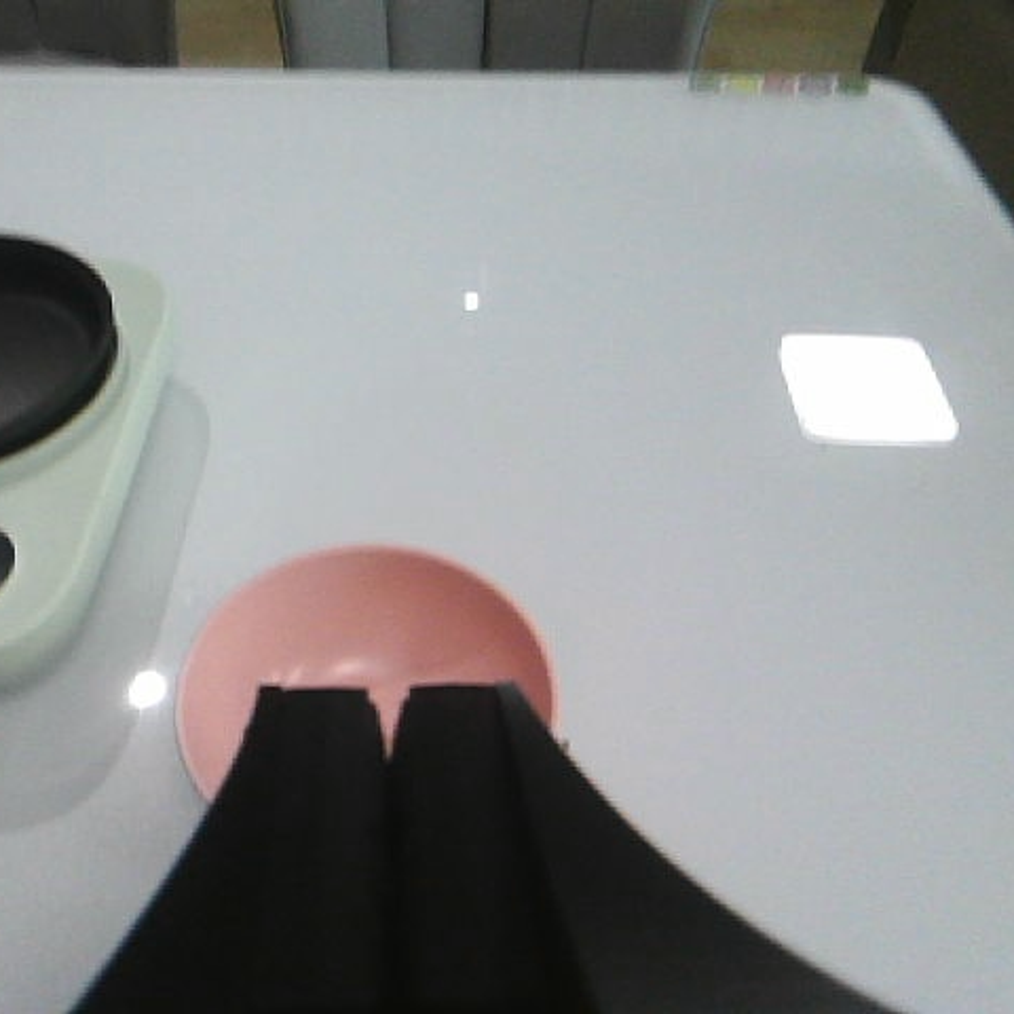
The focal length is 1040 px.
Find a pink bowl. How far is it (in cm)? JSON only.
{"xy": [383, 622], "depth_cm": 42.2}
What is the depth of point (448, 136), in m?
0.761
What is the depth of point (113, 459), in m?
0.449
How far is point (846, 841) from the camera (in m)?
0.390
